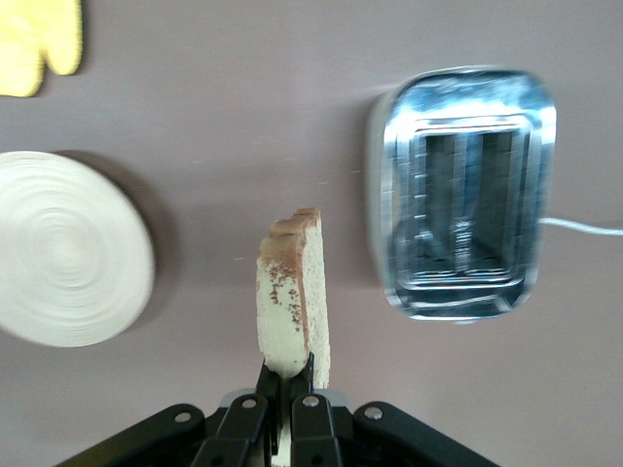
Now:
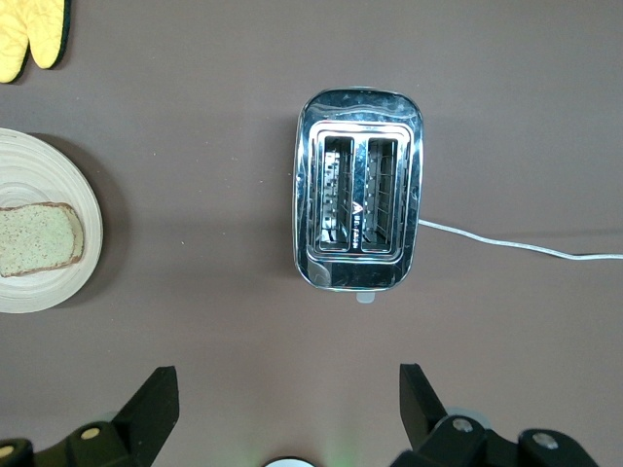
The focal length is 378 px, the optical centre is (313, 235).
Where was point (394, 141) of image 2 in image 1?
[514, 134]
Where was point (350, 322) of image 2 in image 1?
[434, 331]
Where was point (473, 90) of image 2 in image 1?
[587, 43]
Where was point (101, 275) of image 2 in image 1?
[156, 298]
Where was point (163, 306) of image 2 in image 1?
[225, 326]
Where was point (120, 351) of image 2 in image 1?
[185, 374]
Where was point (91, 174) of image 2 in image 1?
[132, 190]
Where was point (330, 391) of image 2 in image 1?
[413, 403]
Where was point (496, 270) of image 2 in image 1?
[610, 264]
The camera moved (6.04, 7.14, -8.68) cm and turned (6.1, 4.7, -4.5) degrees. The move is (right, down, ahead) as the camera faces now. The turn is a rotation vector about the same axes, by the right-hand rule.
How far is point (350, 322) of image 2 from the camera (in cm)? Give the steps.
Same point in image 1: (434, 331)
Lens distortion: small
Corrected for the turn = (434, 331) rotated by (-6.1, -4.7, 4.5) degrees = (395, 381)
Parallax in y = 381 - 322 = 59 px
Pixels from centre = 381 - 235 = 146 px
Depth = (focal length * move down - pixels from centre * move ahead) / parallax = (378 * 7.14 - 146 * (-8.68)) / 59 = (2698.92 - (-1267.28)) / 59 = 3966.2 / 59 = 67.2 cm
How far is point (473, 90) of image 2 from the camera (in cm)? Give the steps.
Same point in image 1: (587, 43)
Lens distortion: small
Corrected for the turn = (587, 43) rotated by (-6.1, -4.7, 4.5) degrees = (543, 118)
Parallax in x = 543 - 473 = 70 px
Pixels from centre = 543 - 313 = 230 px
Depth = (focal length * move right - pixels from centre * move ahead) / parallax = (378 * 6.04 - 230 * (-8.68)) / 70 = (2283.12 - (-1996.4)) / 70 = 4279.52 / 70 = 61.1 cm
